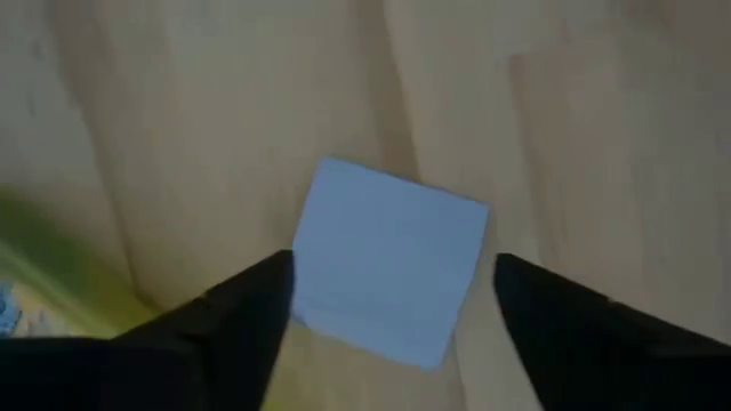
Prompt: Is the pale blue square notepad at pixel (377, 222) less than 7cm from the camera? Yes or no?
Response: no

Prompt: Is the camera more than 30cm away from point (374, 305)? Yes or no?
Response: no

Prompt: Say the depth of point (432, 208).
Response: approx. 15.5cm

